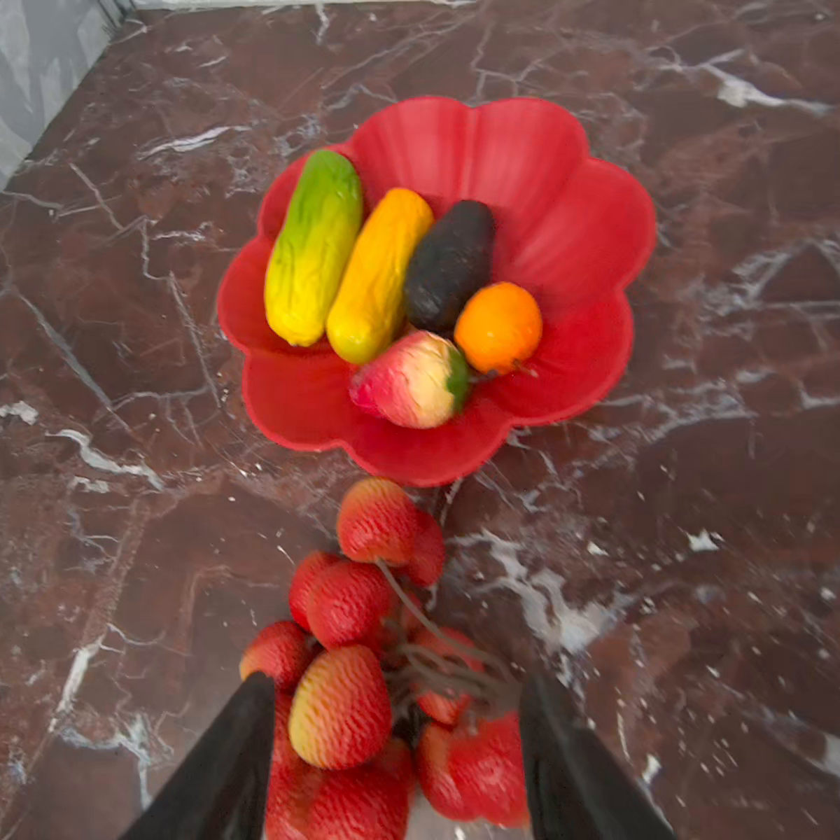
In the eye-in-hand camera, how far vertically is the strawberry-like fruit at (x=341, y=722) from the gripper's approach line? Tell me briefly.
Roughly 81 millimetres down.

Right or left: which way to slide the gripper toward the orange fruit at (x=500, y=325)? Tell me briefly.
The orange fruit at (x=500, y=325)? right.

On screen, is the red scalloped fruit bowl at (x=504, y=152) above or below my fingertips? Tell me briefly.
In the image, the red scalloped fruit bowl at (x=504, y=152) is above the fingertips.

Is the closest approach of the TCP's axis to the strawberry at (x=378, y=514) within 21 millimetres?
no

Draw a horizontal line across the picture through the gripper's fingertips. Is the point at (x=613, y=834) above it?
No.

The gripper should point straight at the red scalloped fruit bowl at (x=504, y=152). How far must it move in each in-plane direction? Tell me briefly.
Just 79 millimetres right and 96 millimetres up.

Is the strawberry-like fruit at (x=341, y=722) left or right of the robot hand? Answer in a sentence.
The answer is left.

